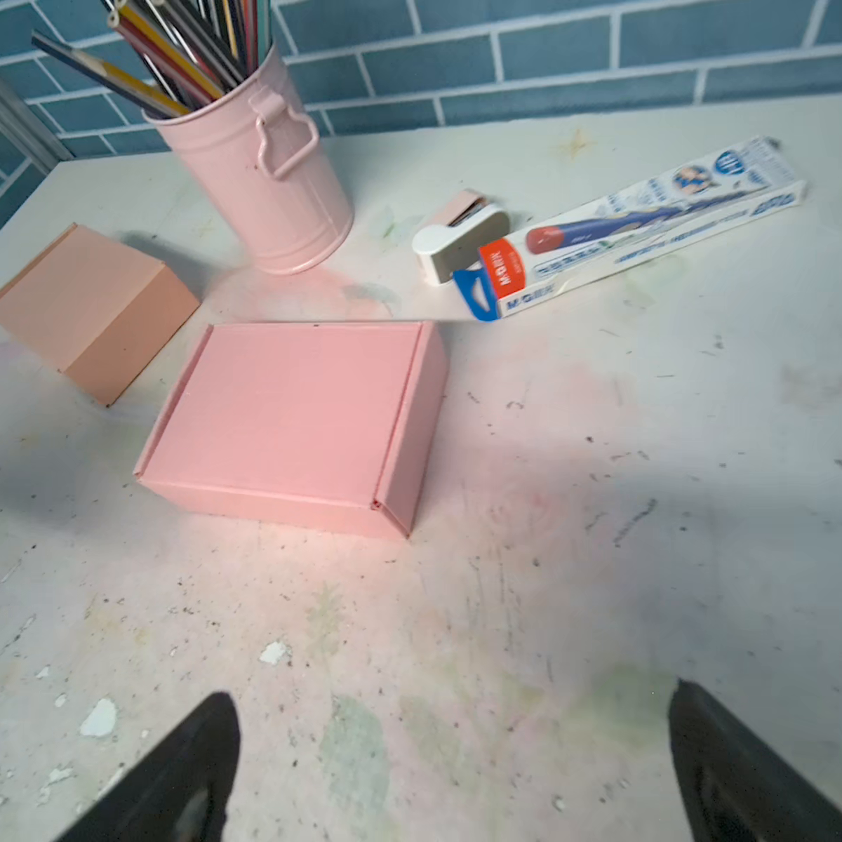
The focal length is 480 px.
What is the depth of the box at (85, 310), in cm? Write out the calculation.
Physical span ~ 10.1 cm
Endpoints: (44, 359), (138, 251)
Apparent span = sqrt((138 - 44)**2 + (359 - 251)**2) = 143 px
Depth = focal length * physical span / apparent span = 480 * 10.1 / 143 = 33.9 cm
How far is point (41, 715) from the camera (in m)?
0.26
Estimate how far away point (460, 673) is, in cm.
21.5
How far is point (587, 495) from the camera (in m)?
0.24
